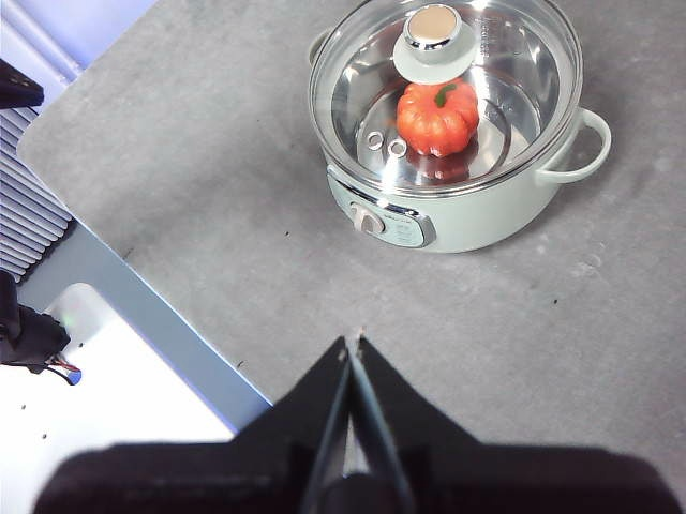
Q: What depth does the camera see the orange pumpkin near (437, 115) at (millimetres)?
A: 460 millimetres
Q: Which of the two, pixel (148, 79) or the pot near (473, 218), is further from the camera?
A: Pixel (148, 79)
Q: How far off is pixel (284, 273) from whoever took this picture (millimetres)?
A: 551 millimetres
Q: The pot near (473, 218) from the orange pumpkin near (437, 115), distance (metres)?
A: 0.111 metres
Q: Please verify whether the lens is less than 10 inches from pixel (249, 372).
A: Nope
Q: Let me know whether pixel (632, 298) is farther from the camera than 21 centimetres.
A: Yep
